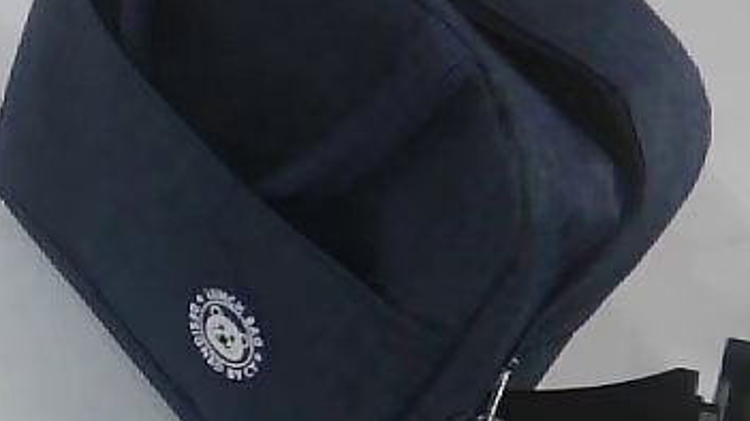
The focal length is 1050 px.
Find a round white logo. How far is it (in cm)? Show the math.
Pixel: (225, 332)
Opposite edges: (199, 294), (253, 374)
Span in the image = sqrt((253 - 199)^2 + (374 - 294)^2) = 97 px
Physical span: about 3.3 cm
Depth = focal length * physical span / span in the image = 1050 * 3.3 / 97 = 35.7 cm
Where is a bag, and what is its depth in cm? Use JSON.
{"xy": [345, 133], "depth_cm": 29.5}
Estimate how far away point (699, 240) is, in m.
0.546
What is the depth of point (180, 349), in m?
0.384
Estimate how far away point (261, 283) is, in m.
0.335
